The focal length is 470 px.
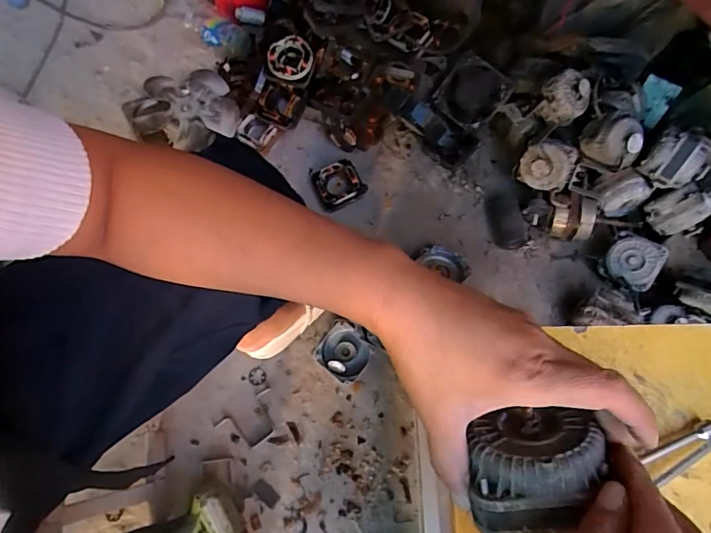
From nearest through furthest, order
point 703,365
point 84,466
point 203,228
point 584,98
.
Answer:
point 203,228
point 703,365
point 84,466
point 584,98

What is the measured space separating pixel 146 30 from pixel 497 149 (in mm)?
777

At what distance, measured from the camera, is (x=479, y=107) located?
2.848 feet

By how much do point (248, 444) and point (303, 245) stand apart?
57.4 cm

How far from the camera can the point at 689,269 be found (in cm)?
75.7

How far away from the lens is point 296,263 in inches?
10.67

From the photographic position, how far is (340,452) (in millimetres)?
749

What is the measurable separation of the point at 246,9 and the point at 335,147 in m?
0.34

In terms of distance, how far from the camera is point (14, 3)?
1021 millimetres

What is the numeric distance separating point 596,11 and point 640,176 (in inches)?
13.24

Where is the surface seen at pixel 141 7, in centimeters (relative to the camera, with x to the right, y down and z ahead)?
(-48.9, -59.2, 108.2)

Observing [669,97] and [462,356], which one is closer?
[462,356]

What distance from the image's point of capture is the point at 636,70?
815mm

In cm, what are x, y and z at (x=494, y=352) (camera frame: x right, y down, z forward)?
(7.3, 4.5, 24.9)

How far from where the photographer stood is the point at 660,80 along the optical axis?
0.84m

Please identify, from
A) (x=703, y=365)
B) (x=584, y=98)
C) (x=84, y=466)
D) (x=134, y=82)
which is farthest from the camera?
(x=134, y=82)

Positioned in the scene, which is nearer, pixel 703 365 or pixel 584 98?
pixel 703 365

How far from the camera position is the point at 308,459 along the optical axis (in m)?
0.75

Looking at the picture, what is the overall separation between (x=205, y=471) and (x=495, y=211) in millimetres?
654

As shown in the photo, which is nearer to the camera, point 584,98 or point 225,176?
point 225,176

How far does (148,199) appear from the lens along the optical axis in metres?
0.28

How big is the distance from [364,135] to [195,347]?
573 millimetres

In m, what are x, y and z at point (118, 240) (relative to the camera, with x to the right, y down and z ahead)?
(-0.146, -0.016, 0.292)
